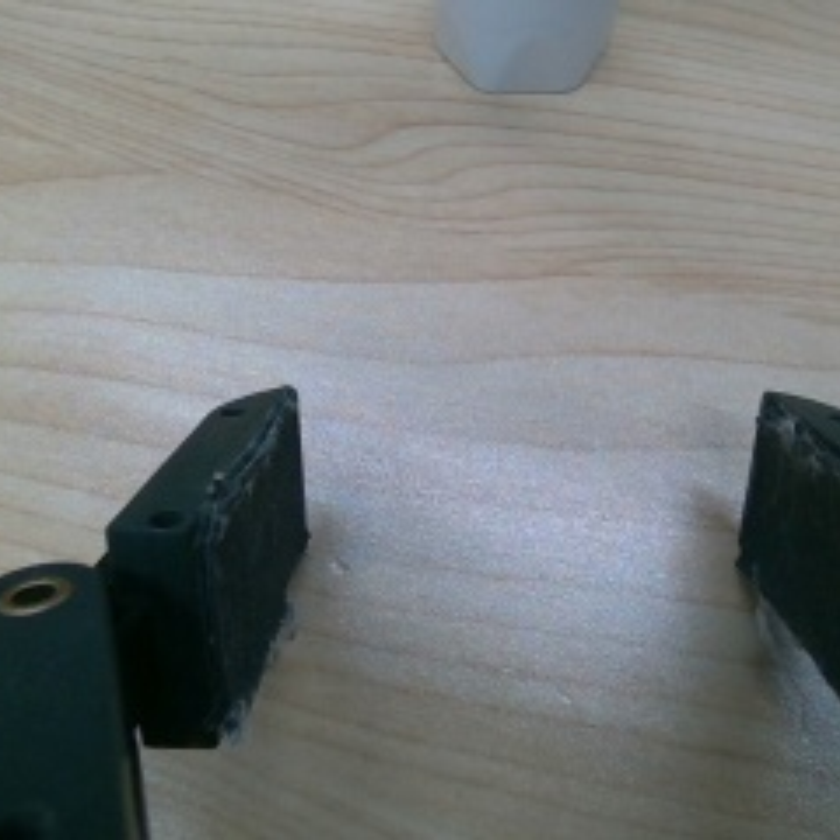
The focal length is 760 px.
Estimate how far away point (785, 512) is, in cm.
8.6
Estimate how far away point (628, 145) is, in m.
0.145
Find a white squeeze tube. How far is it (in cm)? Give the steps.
Pixel: (523, 43)
Edge pixels: (439, 47), (603, 47)
Apparent size = 603 - 439 = 164 px
Actual size ≈ 3.3 cm
Depth = focal length * actual size / apparent size = 760 * 3.3 / 164 = 15.3 cm
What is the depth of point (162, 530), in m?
0.065
